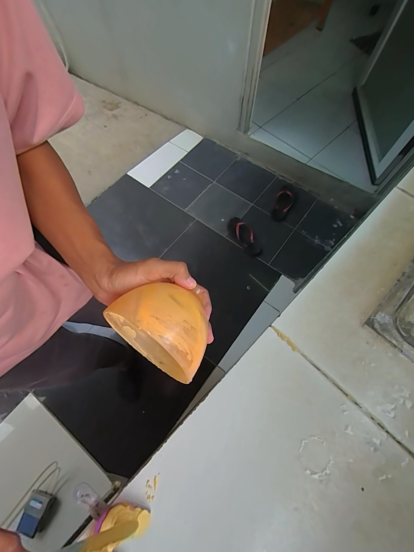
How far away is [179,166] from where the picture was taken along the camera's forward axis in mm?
1647

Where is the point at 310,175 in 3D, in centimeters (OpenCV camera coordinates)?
(62.1, -60.4, 148.1)

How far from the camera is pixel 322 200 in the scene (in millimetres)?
1511

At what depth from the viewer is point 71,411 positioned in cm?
106.7

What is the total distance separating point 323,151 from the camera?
1.448 m

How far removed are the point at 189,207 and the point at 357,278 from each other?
3.971 ft

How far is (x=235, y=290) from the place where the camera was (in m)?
1.305

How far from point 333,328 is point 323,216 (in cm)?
122.7

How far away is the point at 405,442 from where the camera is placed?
0.331 metres

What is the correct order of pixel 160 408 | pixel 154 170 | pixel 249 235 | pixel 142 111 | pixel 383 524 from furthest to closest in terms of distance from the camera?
pixel 142 111, pixel 154 170, pixel 249 235, pixel 160 408, pixel 383 524

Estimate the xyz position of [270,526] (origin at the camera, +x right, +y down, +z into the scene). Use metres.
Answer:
(0.077, 0.303, 0.297)

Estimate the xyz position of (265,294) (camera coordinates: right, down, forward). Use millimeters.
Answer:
(306, 95, 1275)

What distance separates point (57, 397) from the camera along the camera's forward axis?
1.090 m

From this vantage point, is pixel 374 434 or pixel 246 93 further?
pixel 246 93

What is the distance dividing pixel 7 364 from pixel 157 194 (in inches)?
50.81

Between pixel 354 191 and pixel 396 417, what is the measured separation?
4.570 feet

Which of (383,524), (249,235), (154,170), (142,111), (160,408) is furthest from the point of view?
(142,111)

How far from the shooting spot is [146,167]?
1614mm

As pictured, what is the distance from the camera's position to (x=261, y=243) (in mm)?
1386

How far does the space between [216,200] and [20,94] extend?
4.405 ft

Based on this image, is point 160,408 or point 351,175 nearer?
point 160,408

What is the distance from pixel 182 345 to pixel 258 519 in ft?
0.862
